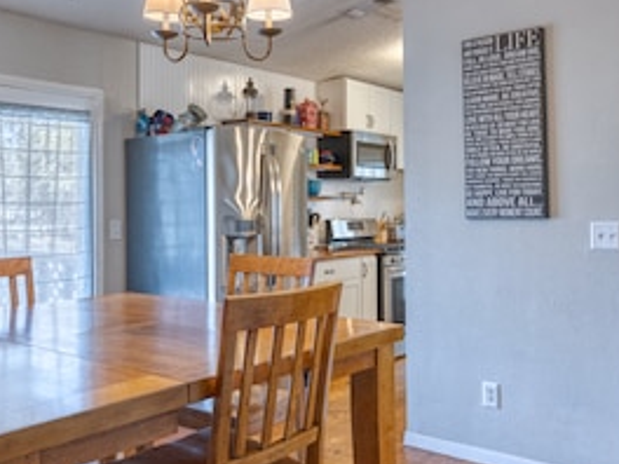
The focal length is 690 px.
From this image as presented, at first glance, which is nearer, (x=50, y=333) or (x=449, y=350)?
(x=50, y=333)

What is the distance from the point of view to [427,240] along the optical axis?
356 cm

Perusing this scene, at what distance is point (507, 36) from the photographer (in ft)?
10.6

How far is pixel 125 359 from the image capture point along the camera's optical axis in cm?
166

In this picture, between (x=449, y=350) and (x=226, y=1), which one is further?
(x=449, y=350)

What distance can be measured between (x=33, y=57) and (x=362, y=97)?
295 centimetres

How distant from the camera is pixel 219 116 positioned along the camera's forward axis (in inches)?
196

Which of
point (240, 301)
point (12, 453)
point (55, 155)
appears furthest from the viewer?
point (55, 155)

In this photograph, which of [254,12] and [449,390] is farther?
[449,390]

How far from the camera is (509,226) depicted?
3269 mm

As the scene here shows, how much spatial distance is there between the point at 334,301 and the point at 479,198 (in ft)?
6.10

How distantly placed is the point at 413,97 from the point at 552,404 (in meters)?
1.63

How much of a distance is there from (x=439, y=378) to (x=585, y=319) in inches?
31.2

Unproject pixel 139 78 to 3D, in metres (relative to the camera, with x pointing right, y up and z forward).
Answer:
(-1.11, 0.99, 4.39)

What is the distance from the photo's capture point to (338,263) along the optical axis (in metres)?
4.96

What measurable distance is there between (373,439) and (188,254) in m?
2.30

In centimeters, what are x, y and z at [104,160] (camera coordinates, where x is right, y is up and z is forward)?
(-127, 44, 415)

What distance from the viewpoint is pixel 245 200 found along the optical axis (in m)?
4.22

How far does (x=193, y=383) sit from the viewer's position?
146 cm

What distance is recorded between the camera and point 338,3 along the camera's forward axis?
4270 mm

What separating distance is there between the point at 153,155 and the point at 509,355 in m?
2.34

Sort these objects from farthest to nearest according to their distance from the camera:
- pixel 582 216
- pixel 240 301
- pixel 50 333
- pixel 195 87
pixel 195 87 > pixel 582 216 > pixel 50 333 > pixel 240 301

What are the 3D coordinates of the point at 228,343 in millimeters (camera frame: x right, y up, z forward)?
(-173, -234, 1439)
